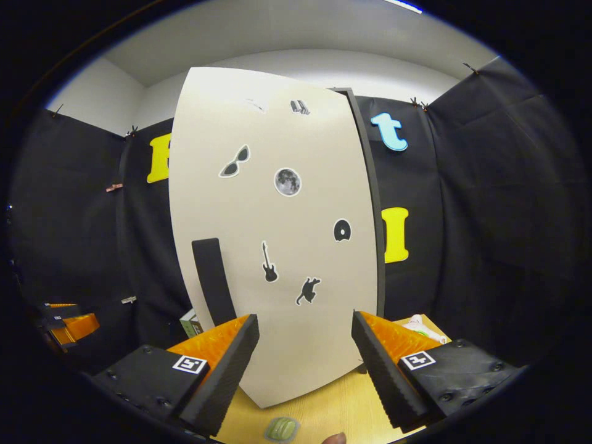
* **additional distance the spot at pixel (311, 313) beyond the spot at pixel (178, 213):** 93 millimetres
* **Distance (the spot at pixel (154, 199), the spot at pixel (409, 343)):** 855 millimetres
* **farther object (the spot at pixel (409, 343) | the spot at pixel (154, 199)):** the spot at pixel (154, 199)
